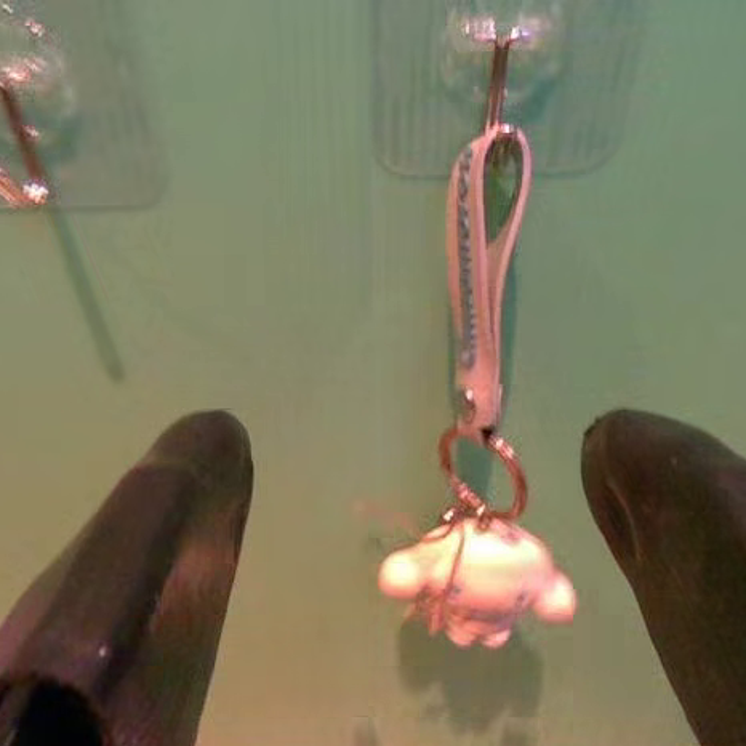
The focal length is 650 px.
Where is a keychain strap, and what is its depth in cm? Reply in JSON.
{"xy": [476, 260], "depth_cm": 14.0}
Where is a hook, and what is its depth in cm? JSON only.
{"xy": [32, 192], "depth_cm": 13.5}
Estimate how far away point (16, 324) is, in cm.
15.2
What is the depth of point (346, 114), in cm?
12.7
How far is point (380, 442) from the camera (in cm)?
17.5
